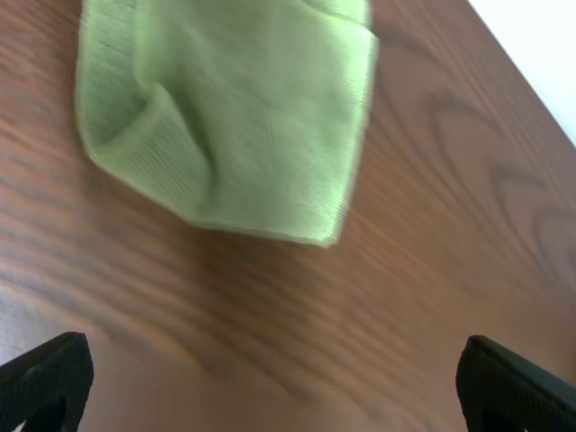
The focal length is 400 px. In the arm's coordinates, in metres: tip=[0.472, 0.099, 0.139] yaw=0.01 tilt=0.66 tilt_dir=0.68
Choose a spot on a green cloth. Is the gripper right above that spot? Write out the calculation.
Green cloth: pixel (225, 72)
Where the gripper would land: (130, 257)
Offset right in the picture: about 0.045 m
Offset up in the picture: about 0.102 m
Picture right, in the arm's axes = (cos(yaw), sin(yaw)) = (cos(0.01), sin(0.01)) = (1.000, 0.010)
Picture up, in the arm's axes = (-sin(yaw), cos(yaw)) = (-0.010, 1.000)
Move = offset right * picture right + offset up * picture up = 0.045 * (1.000, 0.010) + 0.102 * (-0.010, 1.000) = (0.044, 0.102) m
Target = tip + move = (0.472, 0.099) + (0.044, 0.102) = (0.516, 0.201) m
Distance to move = sqrt(0.044^2 + 0.102^2) = 0.111 m
Lined up (within 0.02 m)? 0.111 >= 0.02, so no
